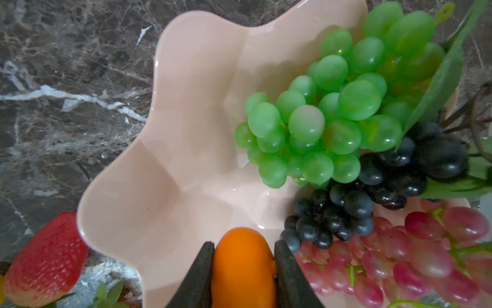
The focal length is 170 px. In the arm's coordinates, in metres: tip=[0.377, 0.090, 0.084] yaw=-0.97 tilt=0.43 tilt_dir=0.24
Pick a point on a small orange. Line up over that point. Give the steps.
Small orange: pixel (243, 271)
Going straight down, the gripper lands at: (244, 251)
Gap right in the picture: about -0.004 m
Gap up in the picture: about 0.005 m, ignoring height (the point only appears below the landing spot because of the viewpoint)
Picture right, in the arm's axes = (cos(yaw), sin(yaw)) = (cos(-0.97), sin(-0.97)) = (0.565, -0.825)
Picture up, in the arm's axes = (-sin(yaw), cos(yaw)) = (0.825, 0.565)
Move = gap right * picture right + gap up * picture up = -0.004 * (0.565, -0.825) + 0.005 * (0.825, 0.565) = (0.002, 0.006) m
New position = tip + move = (0.377, 0.090) + (0.002, 0.006) = (0.379, 0.096) m
Length of the move = sqrt(0.002^2 + 0.006^2) = 0.006 m
Lined up already (within 0.02 m)? 0.006 < 0.02, so yes
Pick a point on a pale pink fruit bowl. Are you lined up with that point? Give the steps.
Pale pink fruit bowl: pixel (182, 188)
Going straight down, the gripper lands at: (244, 251)
Gap right in the picture: about -0.039 m
Gap up in the picture: about 0.024 m
Picture right, in the arm's axes = (cos(yaw), sin(yaw)) = (cos(-0.97), sin(-0.97)) = (0.565, -0.825)
Picture up, in the arm's axes = (-sin(yaw), cos(yaw)) = (0.825, 0.565)
Move = gap right * picture right + gap up * picture up = -0.039 * (0.565, -0.825) + 0.024 * (0.825, 0.565) = (-0.002, 0.046) m
New position = tip + move = (0.377, 0.090) + (-0.002, 0.046) = (0.375, 0.136) m
Length of the move = sqrt((-0.002)^2 + 0.046^2) = 0.046 m
Lined up (within 0.02 m)? 0.046 >= 0.02, so no
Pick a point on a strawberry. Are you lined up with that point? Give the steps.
Strawberry: pixel (45, 271)
Going straight down, the gripper lands at: (244, 251)
Gap right in the picture: about -0.128 m
Gap up in the picture: about -0.025 m
Picture right, in the arm's axes = (cos(yaw), sin(yaw)) = (cos(-0.97), sin(-0.97)) = (0.565, -0.825)
Picture up, in the arm's axes = (-sin(yaw), cos(yaw)) = (0.825, 0.565)
Move = gap right * picture right + gap up * picture up = -0.128 * (0.565, -0.825) + (-0.025) * (0.825, 0.565) = (-0.093, 0.091) m
New position = tip + move = (0.377, 0.090) + (-0.093, 0.091) = (0.284, 0.181) m
Length of the move = sqrt((-0.093)^2 + 0.091^2) = 0.130 m
Lined up (within 0.02 m)? 0.130 >= 0.02, so no
